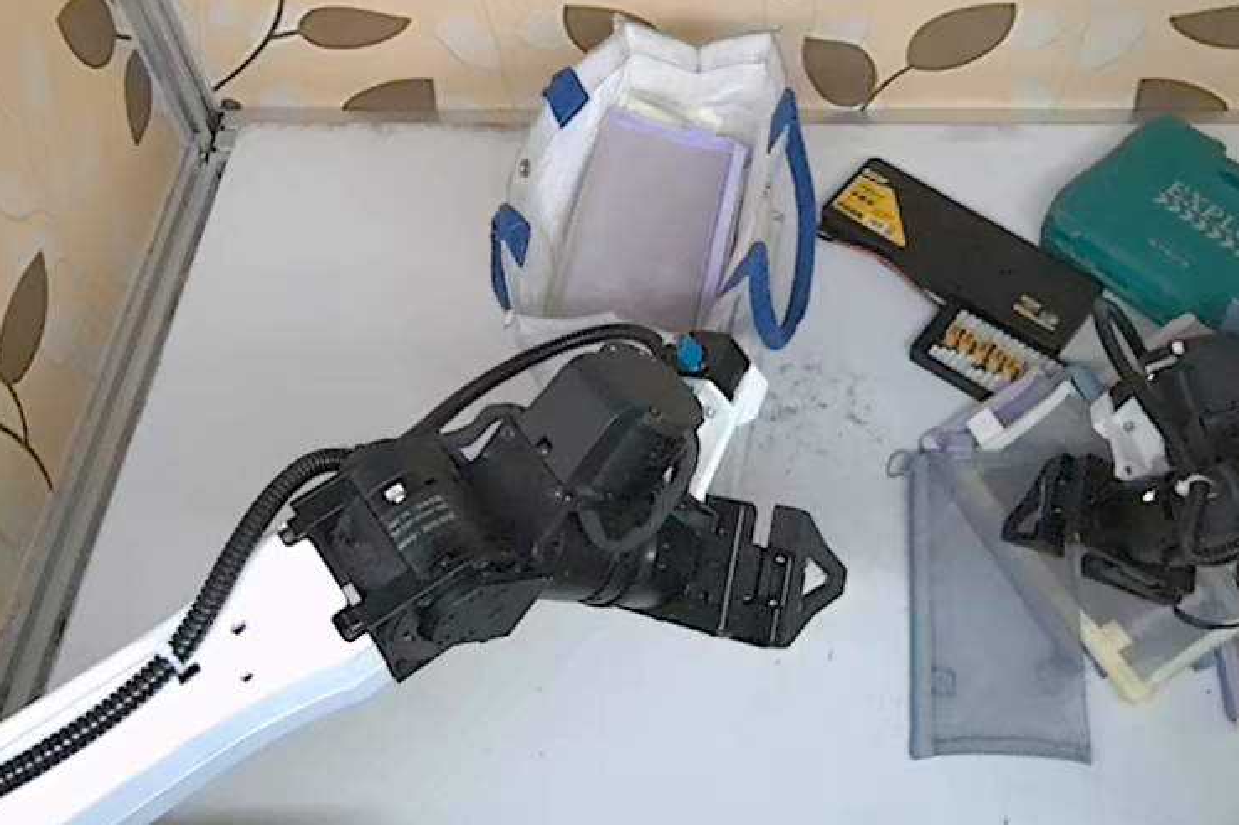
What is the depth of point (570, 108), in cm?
95.7
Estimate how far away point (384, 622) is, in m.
0.456
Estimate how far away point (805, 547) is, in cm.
60.2
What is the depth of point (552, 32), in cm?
118.9
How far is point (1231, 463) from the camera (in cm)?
68.6
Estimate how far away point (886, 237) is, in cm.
111.5
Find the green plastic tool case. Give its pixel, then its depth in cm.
(1166, 215), 109.2 cm
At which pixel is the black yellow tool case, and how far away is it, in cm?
(1005, 306), 106.2 cm
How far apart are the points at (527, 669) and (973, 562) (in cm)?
49.8
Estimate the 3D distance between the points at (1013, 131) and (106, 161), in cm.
83.5
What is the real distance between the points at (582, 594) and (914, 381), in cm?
53.1
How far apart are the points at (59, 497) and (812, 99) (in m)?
0.777
